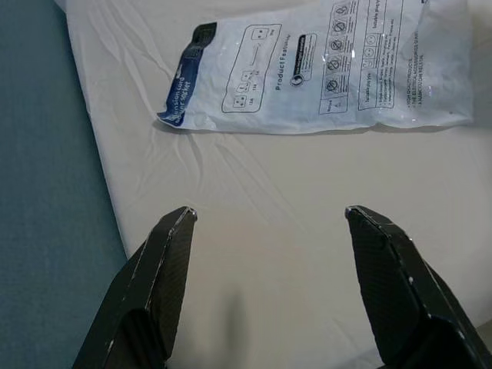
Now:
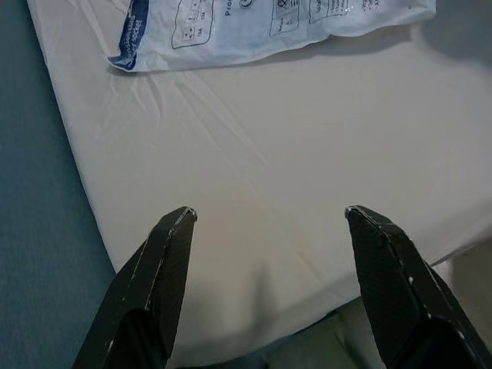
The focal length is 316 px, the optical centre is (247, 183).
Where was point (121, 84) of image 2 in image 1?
[163, 139]
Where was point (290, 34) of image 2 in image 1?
[339, 115]
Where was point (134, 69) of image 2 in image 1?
[182, 126]
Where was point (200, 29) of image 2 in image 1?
[251, 99]
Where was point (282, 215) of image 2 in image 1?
[332, 286]
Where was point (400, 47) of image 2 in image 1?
[444, 142]
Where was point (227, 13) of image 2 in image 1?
[277, 88]
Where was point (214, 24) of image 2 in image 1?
[265, 96]
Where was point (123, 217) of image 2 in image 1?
hidden
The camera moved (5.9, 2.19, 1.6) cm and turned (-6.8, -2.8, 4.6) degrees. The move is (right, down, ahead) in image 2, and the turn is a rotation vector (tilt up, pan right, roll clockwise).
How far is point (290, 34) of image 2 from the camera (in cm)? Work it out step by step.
In image 1: (339, 115)
Lens distortion: small
Without the rotation = (339, 115) rotated by (6.8, 2.8, -4.6) degrees = (352, 65)
Disparity in x = 352 - 290 = 62 px
Pixels from centre = 352 - 247 = 105 px
Depth = (focal length · move right - pixels from centre · move ahead) / disparity = (316 · 5.9 - 105 · 1.6) / 62 = (1864.4 - 168) / 62 = 1696.4 / 62 = 27.4 cm
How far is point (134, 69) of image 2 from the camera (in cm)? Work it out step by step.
In image 1: (182, 126)
Lens distortion: small
Without the rotation = (182, 126) rotated by (6.8, 2.8, -4.6) degrees = (190, 92)
Disparity in x = 190 - 134 = 56 px
Pixels from centre = 190 - 247 = -57 px
Depth = (focal length · move right - pixels from centre · move ahead) / disparity = (316 · 5.9 - (-57) · 1.6) / 56 = (1864.4 - (-91.2)) / 56 = 1955.6 / 56 = 34.9 cm
